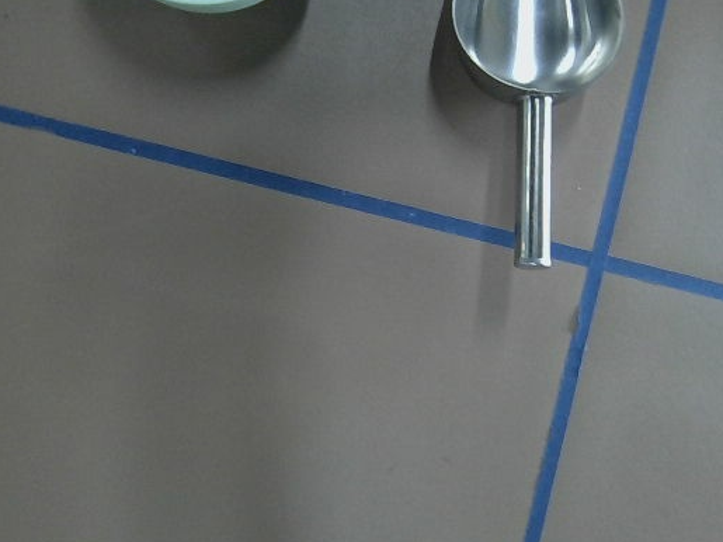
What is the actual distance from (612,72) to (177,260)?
11.48 inches

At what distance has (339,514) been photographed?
39.0 cm

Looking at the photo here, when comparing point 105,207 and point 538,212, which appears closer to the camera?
point 538,212

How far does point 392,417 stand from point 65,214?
0.746 ft

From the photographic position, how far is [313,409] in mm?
389

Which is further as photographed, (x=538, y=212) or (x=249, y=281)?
(x=249, y=281)

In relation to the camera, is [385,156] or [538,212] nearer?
[538,212]

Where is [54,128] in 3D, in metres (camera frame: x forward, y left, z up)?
(0.381, 0.181, 0.084)

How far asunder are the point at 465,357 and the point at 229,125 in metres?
0.20

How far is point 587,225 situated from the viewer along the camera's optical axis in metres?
0.40

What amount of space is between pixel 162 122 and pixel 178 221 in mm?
59

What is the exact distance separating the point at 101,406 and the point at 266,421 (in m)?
0.10

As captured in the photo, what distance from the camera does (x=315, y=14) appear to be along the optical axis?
391 mm

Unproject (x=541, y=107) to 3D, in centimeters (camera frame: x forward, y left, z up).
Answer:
(35.2, -9.8, 9.0)

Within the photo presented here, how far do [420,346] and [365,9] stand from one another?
0.21 m

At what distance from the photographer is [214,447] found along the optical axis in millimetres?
386

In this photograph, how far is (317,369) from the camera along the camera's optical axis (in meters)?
0.39

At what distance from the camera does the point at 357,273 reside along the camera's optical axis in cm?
39.1

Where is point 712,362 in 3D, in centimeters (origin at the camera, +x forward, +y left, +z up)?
(40.4, -21.9, -5.7)

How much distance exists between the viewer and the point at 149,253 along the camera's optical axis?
0.38m

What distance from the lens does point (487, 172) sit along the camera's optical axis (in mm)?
396
